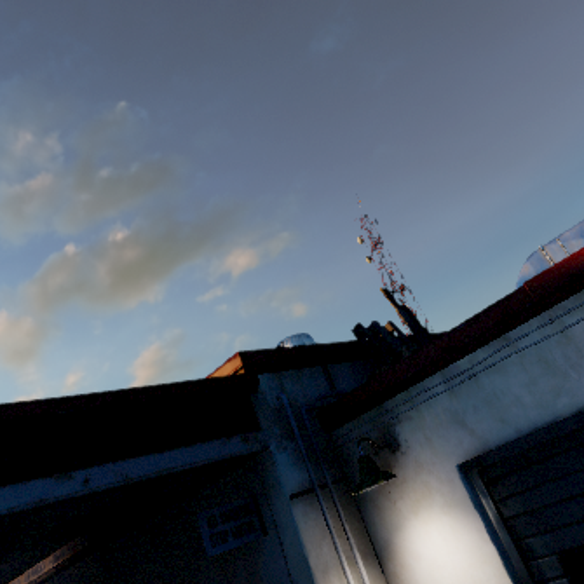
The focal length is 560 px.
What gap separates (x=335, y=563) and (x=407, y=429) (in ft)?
4.79

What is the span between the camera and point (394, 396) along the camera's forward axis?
6.10m

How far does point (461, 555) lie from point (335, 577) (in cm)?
121

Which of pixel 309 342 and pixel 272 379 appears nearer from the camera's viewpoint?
pixel 272 379

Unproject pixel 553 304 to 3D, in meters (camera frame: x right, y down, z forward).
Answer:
(2.18, 0.07, 4.86)

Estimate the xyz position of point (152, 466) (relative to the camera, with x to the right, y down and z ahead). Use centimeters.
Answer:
(-126, 152, 523)

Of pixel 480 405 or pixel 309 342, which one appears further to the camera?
pixel 309 342

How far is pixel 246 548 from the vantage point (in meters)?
6.45

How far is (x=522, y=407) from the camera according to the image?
5156mm

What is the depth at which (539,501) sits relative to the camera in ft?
17.3

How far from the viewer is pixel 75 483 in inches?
187

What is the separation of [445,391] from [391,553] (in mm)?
1827

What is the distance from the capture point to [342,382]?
738 cm

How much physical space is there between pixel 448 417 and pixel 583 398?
126cm

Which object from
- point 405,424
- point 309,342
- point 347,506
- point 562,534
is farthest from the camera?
point 309,342

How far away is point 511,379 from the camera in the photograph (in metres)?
5.21

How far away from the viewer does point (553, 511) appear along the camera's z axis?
5.19m

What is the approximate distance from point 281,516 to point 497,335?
2827 millimetres

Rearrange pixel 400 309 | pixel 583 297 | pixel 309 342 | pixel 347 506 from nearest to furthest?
1. pixel 583 297
2. pixel 347 506
3. pixel 309 342
4. pixel 400 309

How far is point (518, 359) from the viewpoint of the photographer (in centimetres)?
515

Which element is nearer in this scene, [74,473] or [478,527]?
[74,473]

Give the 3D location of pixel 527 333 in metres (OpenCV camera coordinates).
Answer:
(2.03, 0.33, 5.06)

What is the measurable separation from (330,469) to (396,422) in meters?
0.99
